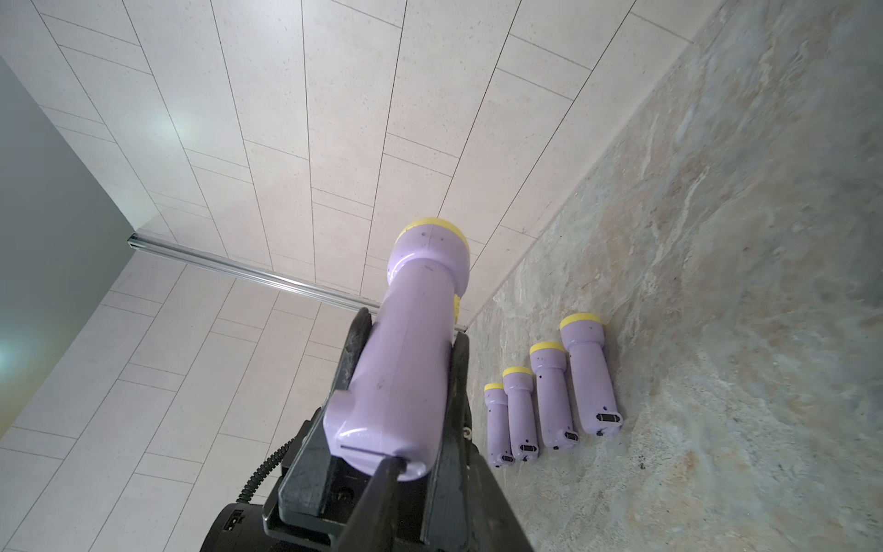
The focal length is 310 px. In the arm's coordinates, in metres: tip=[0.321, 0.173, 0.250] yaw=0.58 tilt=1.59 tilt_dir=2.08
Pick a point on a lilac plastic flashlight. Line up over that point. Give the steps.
Lilac plastic flashlight: pixel (581, 326)
Spot straight below the gripper: right of the picture
Error right in the picture ≈ -0.037 m
Error up in the picture ≈ 0.257 m
Picture right, in the arm's axes = (cos(yaw), sin(yaw)) = (cos(0.58), sin(0.58)) = (0.836, 0.548)
Picture up, in the arm's axes = (-sin(yaw), cos(yaw)) = (-0.548, 0.836)
Move = error right · picture right + error up · picture up = -0.037 · (0.836, 0.548) + 0.257 · (-0.548, 0.836) = (-0.172, 0.195) m
Target = tip + move = (0.321, 0.173) + (-0.172, 0.195) = (0.149, 0.368) m
Distance to move = √((-0.172)² + 0.195²) = 0.260 m
Lined up to begin with (within 0.02 m)? 0.260 ≥ 0.02, so no
